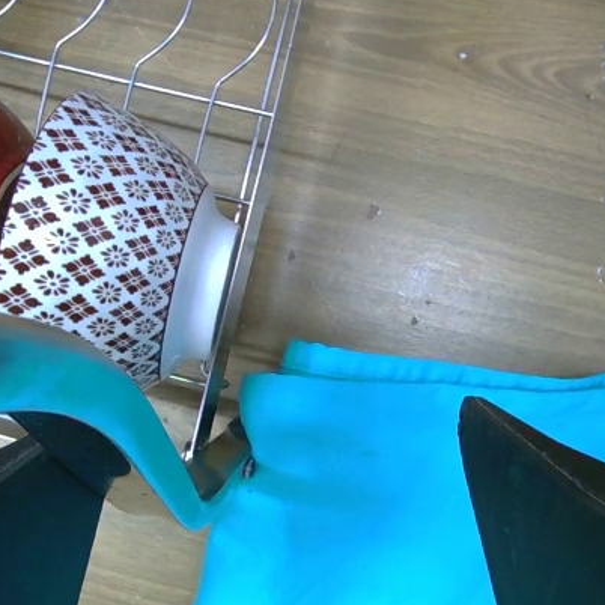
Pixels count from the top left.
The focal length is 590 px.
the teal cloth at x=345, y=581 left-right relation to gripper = right
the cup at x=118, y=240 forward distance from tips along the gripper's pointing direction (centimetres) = 5
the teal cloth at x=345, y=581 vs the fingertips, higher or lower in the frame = lower
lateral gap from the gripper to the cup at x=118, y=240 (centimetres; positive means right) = -5
